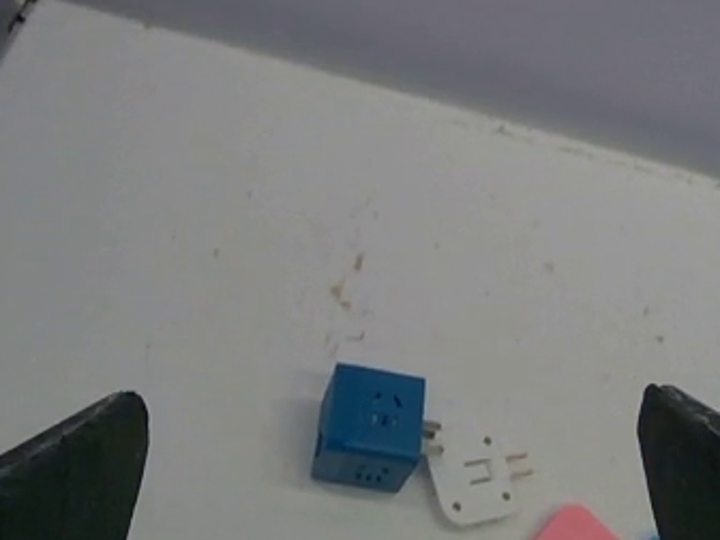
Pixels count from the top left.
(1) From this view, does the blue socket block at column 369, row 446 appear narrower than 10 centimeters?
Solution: Yes.
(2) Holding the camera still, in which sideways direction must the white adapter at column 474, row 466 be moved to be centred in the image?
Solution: Left.
